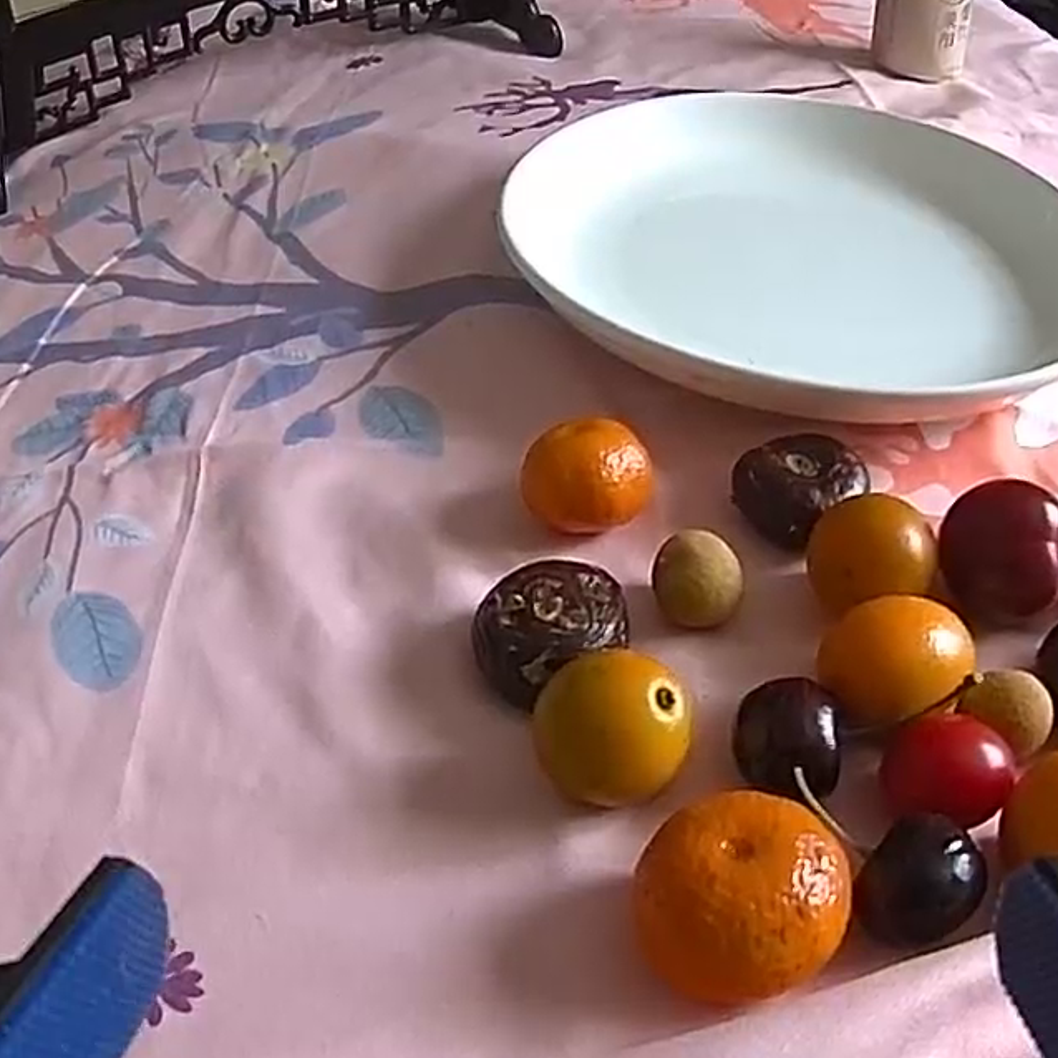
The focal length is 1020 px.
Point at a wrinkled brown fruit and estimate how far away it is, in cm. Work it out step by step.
Location: (551, 626)
Endpoints: (478, 671), (612, 579)
Apparent size = √((612 − 478)² + (671 − 579)²) = 163 px
True size ≈ 4.2 cm
Depth = focal length × true size / apparent size = 1020 × 4.2 / 163 = 26.3 cm
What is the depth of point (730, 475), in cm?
30.6
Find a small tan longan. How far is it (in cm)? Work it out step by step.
Location: (695, 576)
Endpoints: (697, 529), (697, 630)
Apparent size = 630 − 529 = 101 px
True size ≈ 2.7 cm
Depth = focal length × true size / apparent size = 1020 × 2.7 / 101 = 27.3 cm
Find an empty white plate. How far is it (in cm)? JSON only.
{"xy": [811, 249], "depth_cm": 41.5}
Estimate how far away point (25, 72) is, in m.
0.521
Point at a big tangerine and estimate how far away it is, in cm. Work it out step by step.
Location: (740, 891)
Endpoints: (630, 899), (851, 899)
Apparent size = 851 − 630 = 221 px
True size ≈ 4.5 cm
Depth = focal length × true size / apparent size = 1020 × 4.5 / 221 = 20.8 cm
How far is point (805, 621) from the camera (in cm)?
28.1
